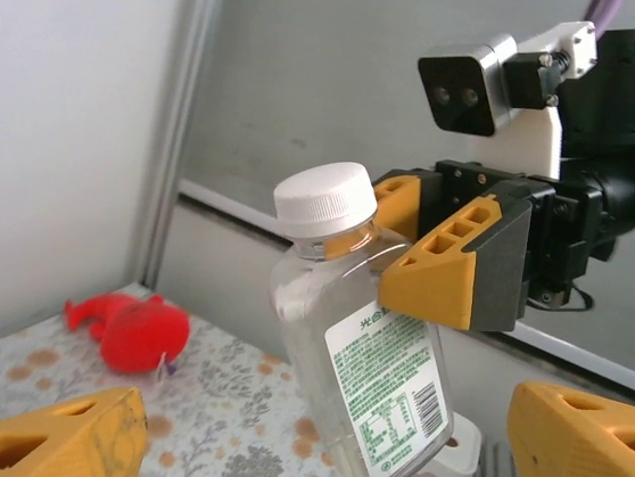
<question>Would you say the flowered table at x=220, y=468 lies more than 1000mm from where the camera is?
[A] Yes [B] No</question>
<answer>B</answer>
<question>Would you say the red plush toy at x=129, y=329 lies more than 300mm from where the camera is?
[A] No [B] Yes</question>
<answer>B</answer>
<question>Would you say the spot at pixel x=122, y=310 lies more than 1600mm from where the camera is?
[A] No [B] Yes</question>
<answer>A</answer>
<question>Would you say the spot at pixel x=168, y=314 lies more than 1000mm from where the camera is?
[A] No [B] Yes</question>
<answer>A</answer>
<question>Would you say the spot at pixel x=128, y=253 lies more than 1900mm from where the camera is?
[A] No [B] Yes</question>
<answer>A</answer>
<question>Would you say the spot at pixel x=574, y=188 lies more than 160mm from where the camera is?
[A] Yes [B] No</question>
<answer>A</answer>
